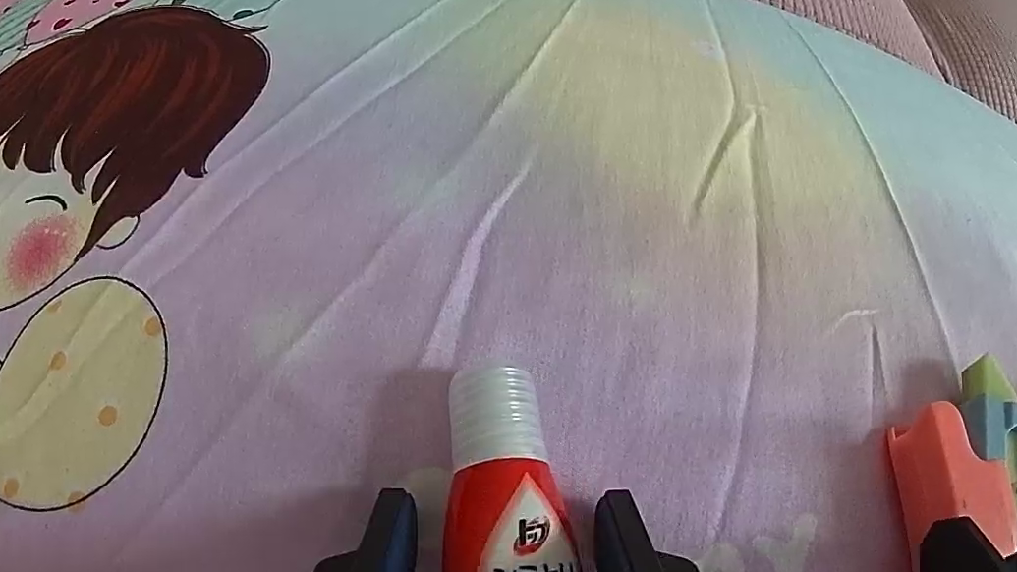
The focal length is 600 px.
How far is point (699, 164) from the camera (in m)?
0.170
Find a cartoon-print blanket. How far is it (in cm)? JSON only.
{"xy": [90, 322], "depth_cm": 13.2}
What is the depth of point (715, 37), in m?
0.206
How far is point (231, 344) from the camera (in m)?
0.133
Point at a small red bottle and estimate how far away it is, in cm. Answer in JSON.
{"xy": [511, 558], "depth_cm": 10.2}
